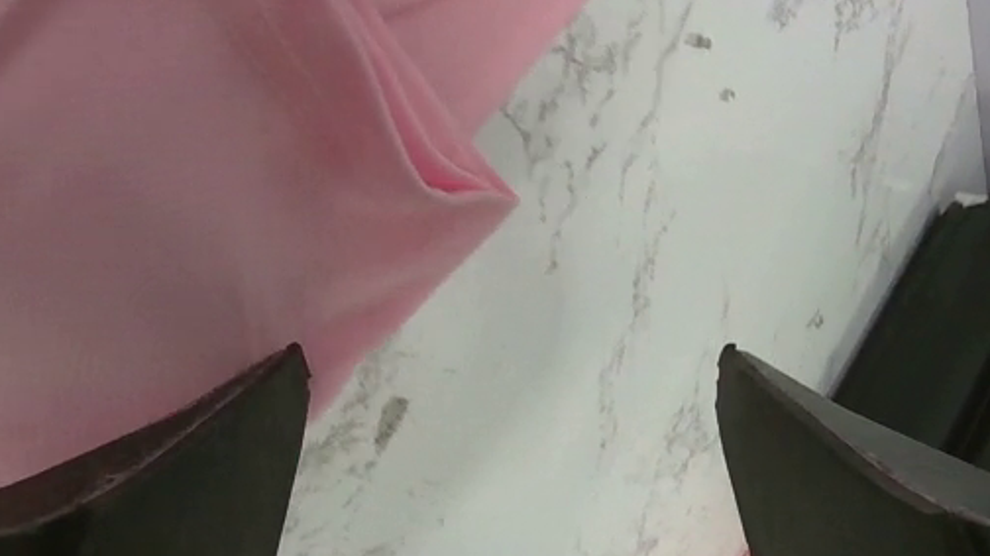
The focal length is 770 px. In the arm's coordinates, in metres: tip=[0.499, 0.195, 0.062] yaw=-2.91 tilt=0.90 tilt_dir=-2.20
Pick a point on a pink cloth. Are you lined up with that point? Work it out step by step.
Pink cloth: pixel (215, 24)
Spot straight below the gripper: (410, 322)
Gap right in the image ≈ -0.036 m
Gap up in the image ≈ 0.064 m
Image right, in the arm's axes = (cos(yaw), sin(yaw)) = (cos(-2.91), sin(-2.91)) = (-0.973, -0.230)
Image up, in the arm's axes = (-sin(yaw), cos(yaw)) = (0.230, -0.973)
Move = gap right * image right + gap up * image up = -0.036 * (-0.973, -0.230) + 0.064 * (0.230, -0.973) = (0.050, -0.054) m
Goal = tip + move = (0.499, 0.195) + (0.050, -0.054) = (0.549, 0.141) m
Distance to move = sqrt(0.050^2 + (-0.054)^2) = 0.074 m
Lined up (within 0.02 m)? 0.074 >= 0.02, so no
